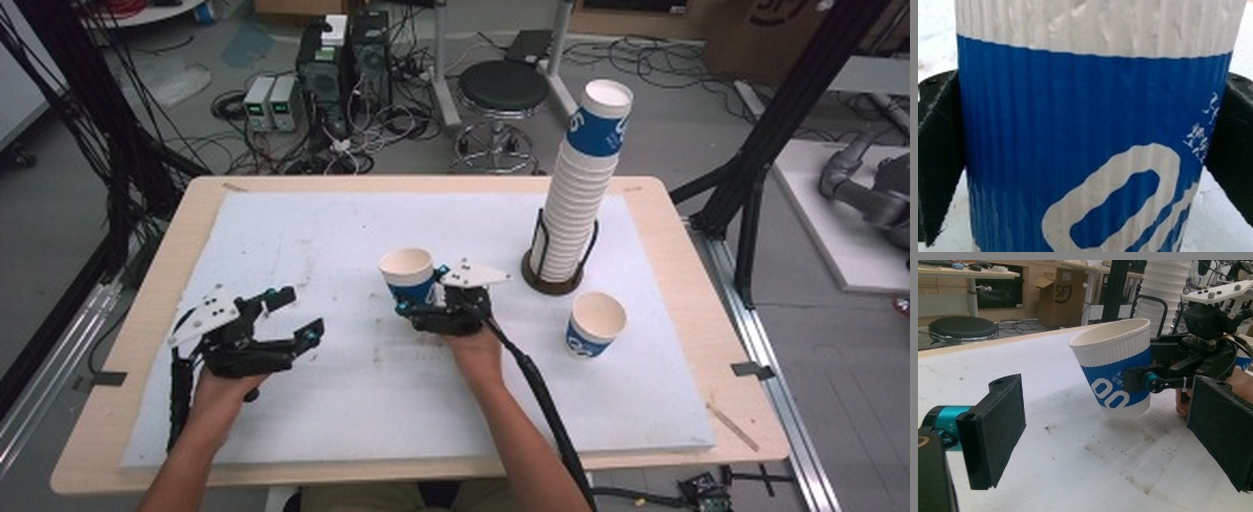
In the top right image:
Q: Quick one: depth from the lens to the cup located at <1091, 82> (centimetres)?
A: 6cm
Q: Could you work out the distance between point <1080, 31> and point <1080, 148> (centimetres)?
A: 2cm
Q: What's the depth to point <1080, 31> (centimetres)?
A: 6cm
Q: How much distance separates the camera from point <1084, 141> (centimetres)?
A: 7cm
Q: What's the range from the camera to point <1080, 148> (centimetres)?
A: 7cm
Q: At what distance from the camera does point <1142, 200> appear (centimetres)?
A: 8cm
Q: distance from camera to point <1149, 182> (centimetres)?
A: 8cm
